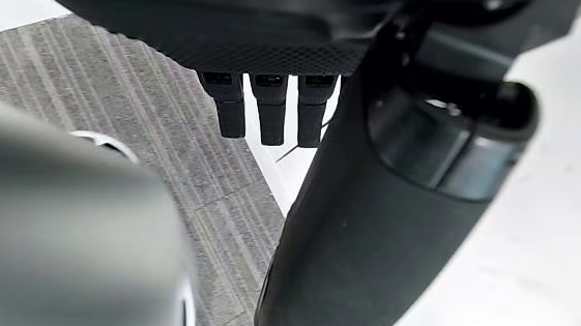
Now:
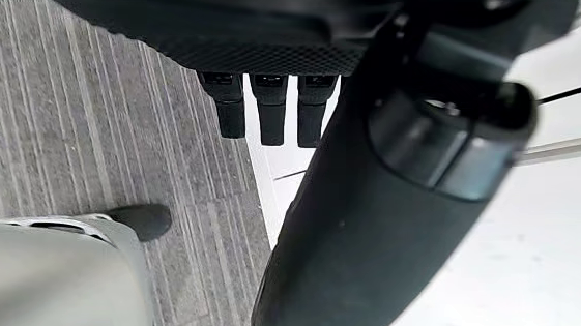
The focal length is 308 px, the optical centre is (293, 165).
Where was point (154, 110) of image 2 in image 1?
[140, 121]
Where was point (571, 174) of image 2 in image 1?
out of view
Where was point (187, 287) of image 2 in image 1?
[218, 289]
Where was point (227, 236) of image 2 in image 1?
[245, 231]
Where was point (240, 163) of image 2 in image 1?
[241, 156]
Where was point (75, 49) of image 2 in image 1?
[46, 80]
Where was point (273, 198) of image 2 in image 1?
[280, 181]
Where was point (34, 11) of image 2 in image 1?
out of view
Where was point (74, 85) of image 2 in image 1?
[54, 116]
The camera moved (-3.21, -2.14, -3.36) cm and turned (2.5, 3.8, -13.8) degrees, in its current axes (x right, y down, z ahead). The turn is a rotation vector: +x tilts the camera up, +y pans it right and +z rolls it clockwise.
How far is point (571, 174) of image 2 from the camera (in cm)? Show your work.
Match in image 1: out of view, so can't triangulate
Estimated depth ≈ 17.7 cm
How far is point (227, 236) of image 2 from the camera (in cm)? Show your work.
Match in image 1: (245, 231)
Lens distortion: small
With the camera's turn undone = (245, 231) rotated by (-2.5, -3.8, 13.8) degrees = (207, 230)
Parallax in x = 207 − 227 = -20 px
Pixels from centre = 207 − 293 = -86 px
Depth = (focal length × move right − pixels from centre × move ahead) / parallax = (308 × (-3.21) − (-86) × (-3.36)) / (-20) = (-988.68 − 288.96) / (-20) = -1277.64 / (-20) = 63.9 cm
